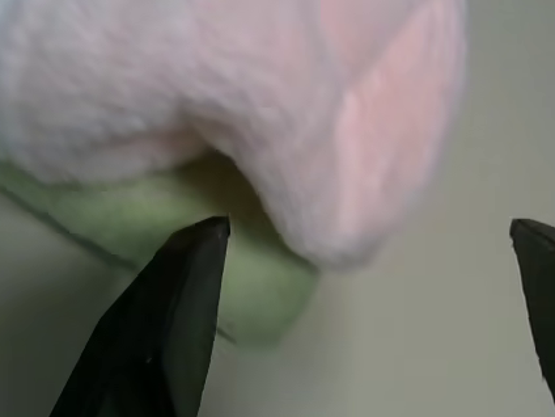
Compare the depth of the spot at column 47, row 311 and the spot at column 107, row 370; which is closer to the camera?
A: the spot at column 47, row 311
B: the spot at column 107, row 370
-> B
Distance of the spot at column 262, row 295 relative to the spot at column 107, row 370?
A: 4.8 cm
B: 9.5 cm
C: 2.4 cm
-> B
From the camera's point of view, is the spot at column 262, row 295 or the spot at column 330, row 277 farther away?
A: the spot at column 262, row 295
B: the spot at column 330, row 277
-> B
